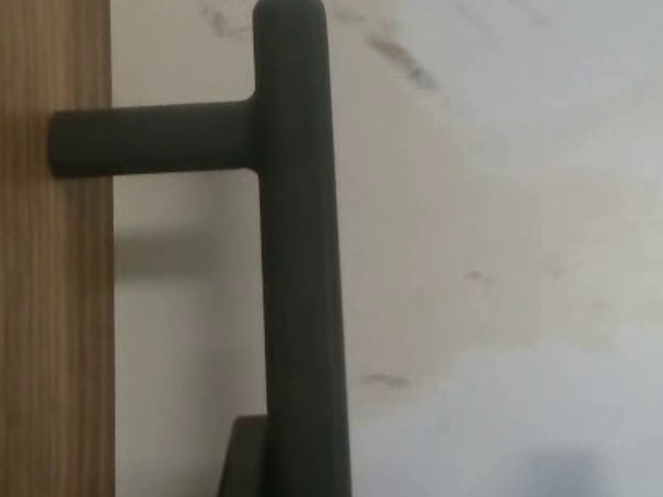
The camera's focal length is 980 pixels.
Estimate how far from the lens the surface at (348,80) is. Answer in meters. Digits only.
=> 0.26
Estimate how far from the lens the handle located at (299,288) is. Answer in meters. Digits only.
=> 0.17
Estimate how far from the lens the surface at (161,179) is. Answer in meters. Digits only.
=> 0.26
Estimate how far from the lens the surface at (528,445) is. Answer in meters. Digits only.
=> 0.24
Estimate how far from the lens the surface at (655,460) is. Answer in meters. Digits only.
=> 0.24
